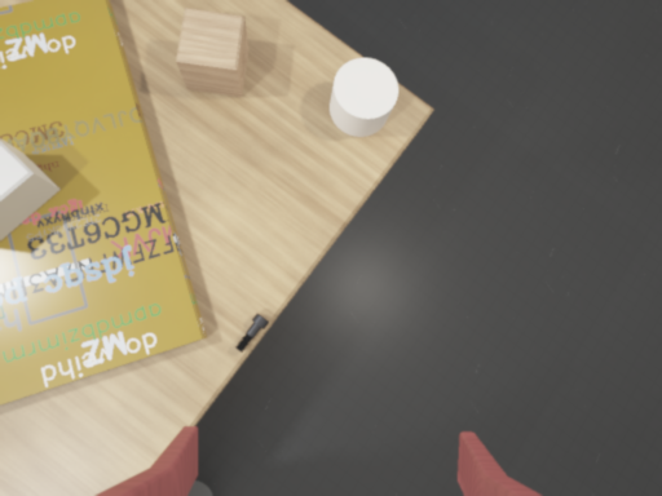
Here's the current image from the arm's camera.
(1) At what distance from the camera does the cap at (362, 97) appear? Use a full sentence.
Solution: The cap at (362, 97) appears at a camera distance of 10.7 in.
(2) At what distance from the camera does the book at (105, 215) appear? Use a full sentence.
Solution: The book at (105, 215) appears at a camera distance of 10.3 in.
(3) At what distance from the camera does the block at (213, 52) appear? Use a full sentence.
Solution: The block at (213, 52) appears at a camera distance of 10.3 in.
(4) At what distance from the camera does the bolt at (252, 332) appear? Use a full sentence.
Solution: The bolt at (252, 332) appears at a camera distance of 10.4 in.
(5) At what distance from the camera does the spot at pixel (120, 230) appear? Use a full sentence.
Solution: The spot at pixel (120, 230) appears at a camera distance of 10.3 in.
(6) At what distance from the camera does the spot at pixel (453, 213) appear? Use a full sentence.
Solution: The spot at pixel (453, 213) appears at a camera distance of 41.7 in.
